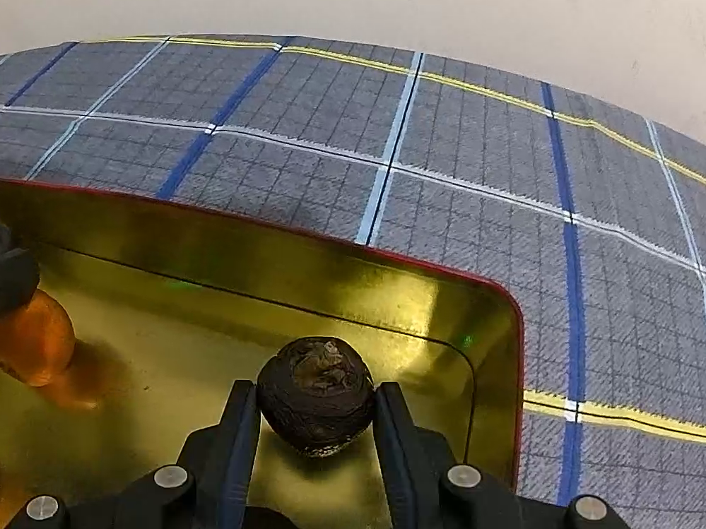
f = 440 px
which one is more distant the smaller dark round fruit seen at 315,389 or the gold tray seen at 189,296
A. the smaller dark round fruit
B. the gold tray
B.
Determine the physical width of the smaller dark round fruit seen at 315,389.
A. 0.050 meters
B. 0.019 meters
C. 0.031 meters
C.
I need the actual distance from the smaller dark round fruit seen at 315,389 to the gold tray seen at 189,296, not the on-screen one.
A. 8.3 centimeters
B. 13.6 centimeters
A.
